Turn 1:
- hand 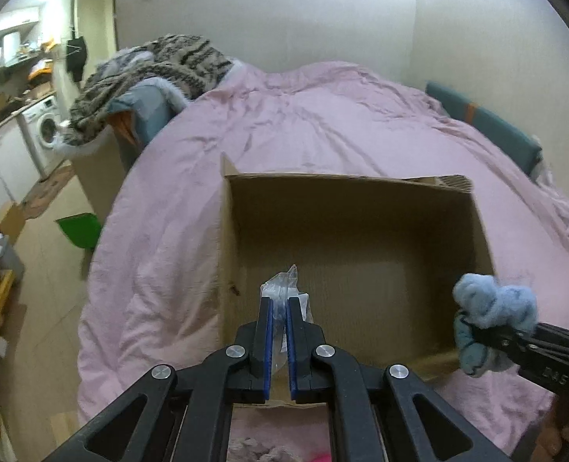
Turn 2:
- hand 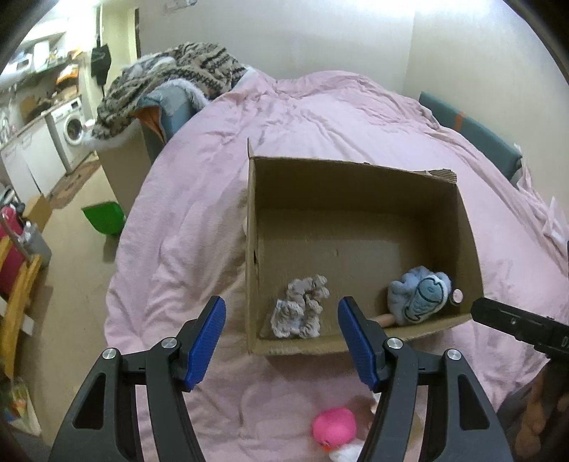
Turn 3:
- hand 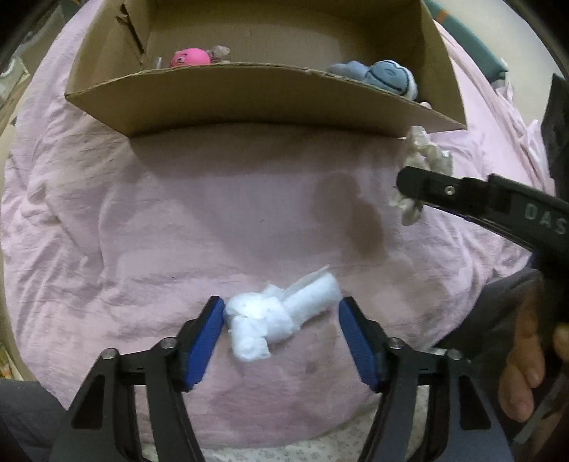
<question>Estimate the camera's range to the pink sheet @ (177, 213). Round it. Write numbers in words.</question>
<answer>thirteen centimetres</answer>
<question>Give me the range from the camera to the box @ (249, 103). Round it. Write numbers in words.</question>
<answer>twelve centimetres</answer>
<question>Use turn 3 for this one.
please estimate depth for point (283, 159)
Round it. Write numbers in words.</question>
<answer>sixteen centimetres</answer>
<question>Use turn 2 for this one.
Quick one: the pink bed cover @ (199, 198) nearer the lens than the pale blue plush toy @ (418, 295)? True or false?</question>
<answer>false</answer>
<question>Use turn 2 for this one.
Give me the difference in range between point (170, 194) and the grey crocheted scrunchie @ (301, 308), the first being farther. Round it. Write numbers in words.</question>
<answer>twelve centimetres</answer>
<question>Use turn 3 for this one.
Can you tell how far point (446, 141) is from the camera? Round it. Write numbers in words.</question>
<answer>twenty-four centimetres</answer>
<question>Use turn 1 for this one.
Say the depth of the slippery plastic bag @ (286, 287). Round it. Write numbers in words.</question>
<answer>thirteen centimetres</answer>
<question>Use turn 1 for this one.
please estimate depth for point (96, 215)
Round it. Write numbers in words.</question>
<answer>seventy-nine centimetres</answer>
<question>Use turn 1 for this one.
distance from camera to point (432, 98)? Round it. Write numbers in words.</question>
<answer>one hundred five centimetres</answer>
